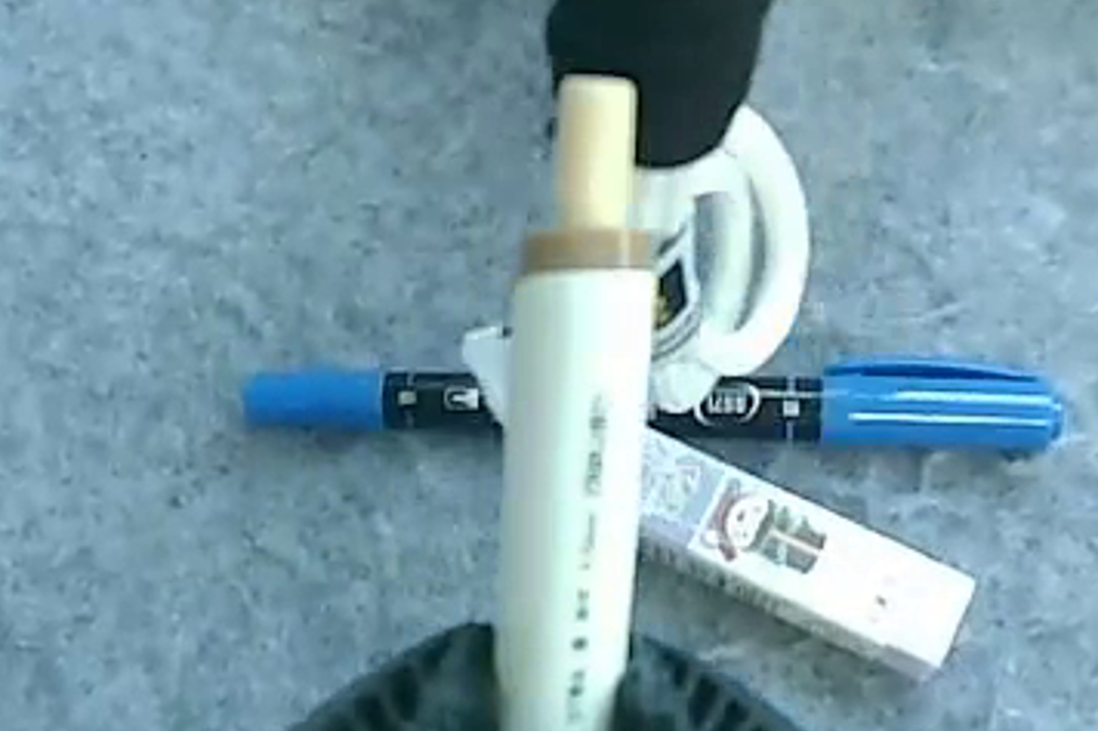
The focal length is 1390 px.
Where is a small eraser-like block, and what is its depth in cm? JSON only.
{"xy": [818, 556], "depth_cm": 22.4}
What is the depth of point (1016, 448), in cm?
23.8
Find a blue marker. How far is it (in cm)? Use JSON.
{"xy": [883, 405], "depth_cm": 23.8}
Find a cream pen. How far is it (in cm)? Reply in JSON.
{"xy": [578, 436], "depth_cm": 11.4}
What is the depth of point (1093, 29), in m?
0.274
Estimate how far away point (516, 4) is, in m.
0.283
